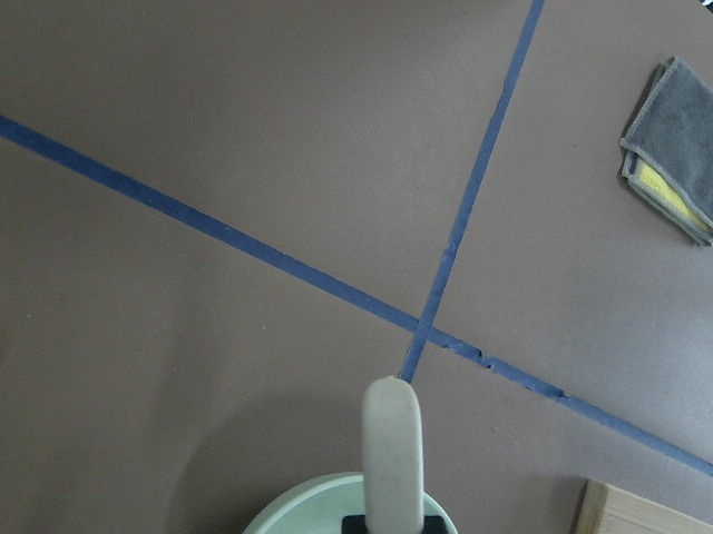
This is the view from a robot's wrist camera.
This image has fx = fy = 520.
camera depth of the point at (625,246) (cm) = 43
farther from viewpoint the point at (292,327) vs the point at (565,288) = point at (565,288)
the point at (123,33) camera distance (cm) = 28
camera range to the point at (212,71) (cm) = 30
